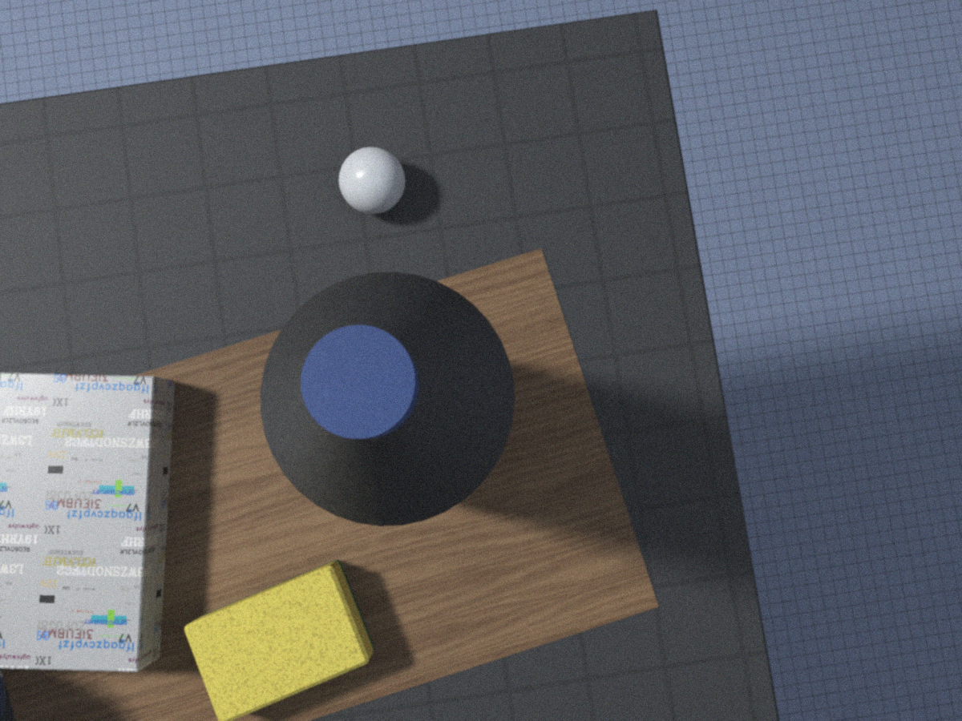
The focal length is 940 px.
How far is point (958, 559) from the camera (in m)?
1.426
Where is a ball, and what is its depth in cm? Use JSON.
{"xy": [372, 180], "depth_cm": 53.2}
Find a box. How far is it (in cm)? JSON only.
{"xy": [82, 519], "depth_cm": 51.5}
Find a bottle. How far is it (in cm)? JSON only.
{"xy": [387, 399], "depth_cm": 24.7}
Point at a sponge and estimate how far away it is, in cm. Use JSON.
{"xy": [280, 641], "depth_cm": 51.4}
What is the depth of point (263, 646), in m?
0.513
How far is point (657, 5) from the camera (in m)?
1.506
